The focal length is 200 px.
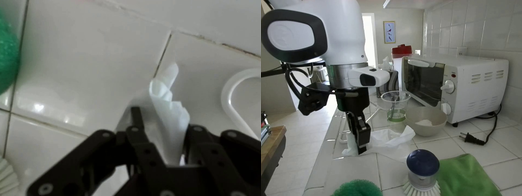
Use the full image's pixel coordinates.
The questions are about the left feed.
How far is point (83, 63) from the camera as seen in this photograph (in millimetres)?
162

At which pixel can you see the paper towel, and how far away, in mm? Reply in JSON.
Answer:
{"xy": [171, 117], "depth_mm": 140}

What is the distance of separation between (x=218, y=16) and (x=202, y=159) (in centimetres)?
10.9

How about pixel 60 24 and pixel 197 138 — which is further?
pixel 60 24

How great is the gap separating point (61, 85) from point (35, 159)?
0.083 m

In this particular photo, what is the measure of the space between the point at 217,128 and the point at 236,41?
0.074 m

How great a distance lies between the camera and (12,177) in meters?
0.189

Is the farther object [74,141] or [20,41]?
[74,141]

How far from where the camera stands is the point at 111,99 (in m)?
0.172

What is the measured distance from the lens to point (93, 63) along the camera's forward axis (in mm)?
162

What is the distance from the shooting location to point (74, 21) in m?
0.152

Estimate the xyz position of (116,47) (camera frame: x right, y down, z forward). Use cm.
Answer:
(-1.1, -4.0, 15.8)

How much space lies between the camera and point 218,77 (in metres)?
0.165

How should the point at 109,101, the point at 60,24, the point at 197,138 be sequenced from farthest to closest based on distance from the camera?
the point at 109,101, the point at 60,24, the point at 197,138

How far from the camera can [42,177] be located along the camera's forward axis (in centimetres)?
8.5

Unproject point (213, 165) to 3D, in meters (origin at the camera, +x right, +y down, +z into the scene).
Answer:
(0.037, 0.030, 0.090)

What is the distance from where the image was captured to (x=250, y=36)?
15.5 centimetres
